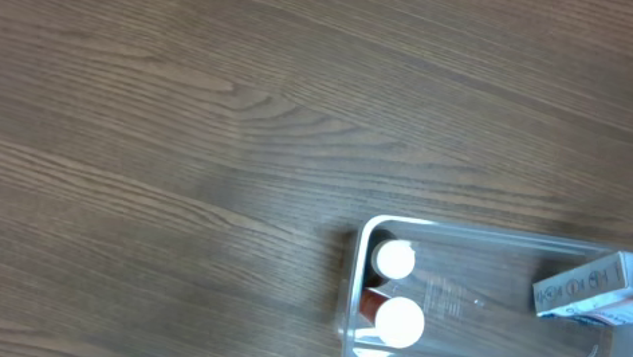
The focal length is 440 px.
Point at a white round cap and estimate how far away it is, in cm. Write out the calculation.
Location: (400, 322)
Endpoints: (393, 347), (405, 299)
Size in the image = √((405 − 393)² + (347 − 299)²) = 49 px
Real size ≈ 3.4 cm
Distance = focal length × real size / size in the image = 440 × 3.4 / 49 = 30.5 cm
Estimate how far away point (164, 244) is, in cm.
41.8
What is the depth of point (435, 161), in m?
0.453
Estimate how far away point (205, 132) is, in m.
0.427
